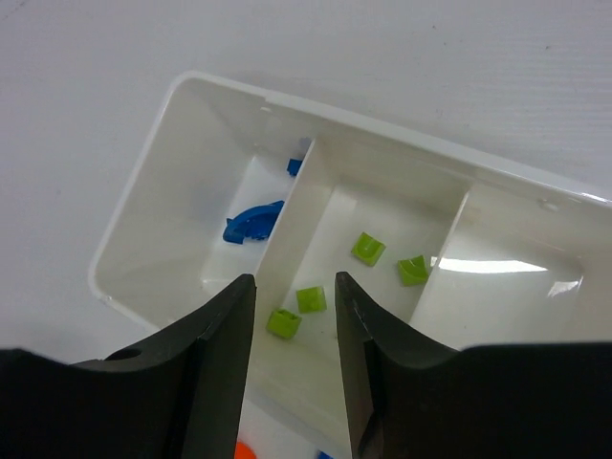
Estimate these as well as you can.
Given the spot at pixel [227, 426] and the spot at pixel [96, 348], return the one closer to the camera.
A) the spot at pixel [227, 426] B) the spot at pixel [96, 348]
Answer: A) the spot at pixel [227, 426]
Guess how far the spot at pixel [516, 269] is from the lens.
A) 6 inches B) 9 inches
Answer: B) 9 inches
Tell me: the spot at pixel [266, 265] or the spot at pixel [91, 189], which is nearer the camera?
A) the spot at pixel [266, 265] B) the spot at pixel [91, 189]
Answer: A) the spot at pixel [266, 265]
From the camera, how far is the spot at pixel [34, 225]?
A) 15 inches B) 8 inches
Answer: A) 15 inches
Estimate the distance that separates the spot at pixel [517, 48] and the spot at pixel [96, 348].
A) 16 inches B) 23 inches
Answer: A) 16 inches
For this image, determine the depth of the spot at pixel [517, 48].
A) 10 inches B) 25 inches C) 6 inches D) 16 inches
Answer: A) 10 inches
